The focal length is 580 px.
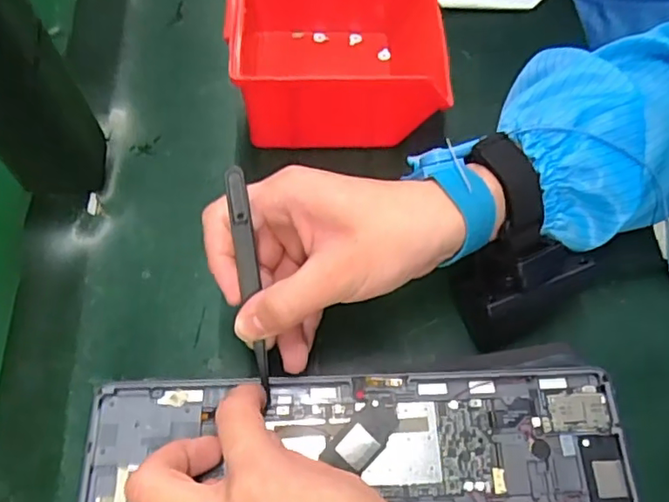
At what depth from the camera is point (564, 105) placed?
12.22 inches

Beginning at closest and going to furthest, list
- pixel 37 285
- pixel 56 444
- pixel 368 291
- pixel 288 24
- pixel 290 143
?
pixel 368 291 < pixel 56 444 < pixel 37 285 < pixel 290 143 < pixel 288 24

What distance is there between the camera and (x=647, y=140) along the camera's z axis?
12.51 inches

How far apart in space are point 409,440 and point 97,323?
0.189 metres

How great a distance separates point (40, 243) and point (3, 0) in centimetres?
13.8

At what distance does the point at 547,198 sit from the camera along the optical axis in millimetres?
301

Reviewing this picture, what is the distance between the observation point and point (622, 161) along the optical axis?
0.302m

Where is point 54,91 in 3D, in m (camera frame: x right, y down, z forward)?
(-0.150, -0.085, 0.324)

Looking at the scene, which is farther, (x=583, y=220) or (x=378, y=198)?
(x=583, y=220)

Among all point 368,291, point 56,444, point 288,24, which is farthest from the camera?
point 288,24

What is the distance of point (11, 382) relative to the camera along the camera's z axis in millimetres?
312

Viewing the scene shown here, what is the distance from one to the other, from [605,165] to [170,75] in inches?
11.75

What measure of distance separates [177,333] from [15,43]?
6.47 inches

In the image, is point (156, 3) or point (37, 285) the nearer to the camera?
point (37, 285)

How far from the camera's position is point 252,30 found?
439mm

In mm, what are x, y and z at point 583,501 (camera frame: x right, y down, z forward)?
(117, 118, 263)

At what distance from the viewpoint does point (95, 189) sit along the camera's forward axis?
14.43 inches

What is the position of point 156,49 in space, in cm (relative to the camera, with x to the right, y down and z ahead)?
(-13.1, -14.8, 44.5)

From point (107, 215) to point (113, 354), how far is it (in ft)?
0.294

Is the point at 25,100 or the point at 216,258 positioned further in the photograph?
the point at 25,100

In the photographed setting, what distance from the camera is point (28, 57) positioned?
11.83 inches

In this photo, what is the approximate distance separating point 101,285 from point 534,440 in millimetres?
255

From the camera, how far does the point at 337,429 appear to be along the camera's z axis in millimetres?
275
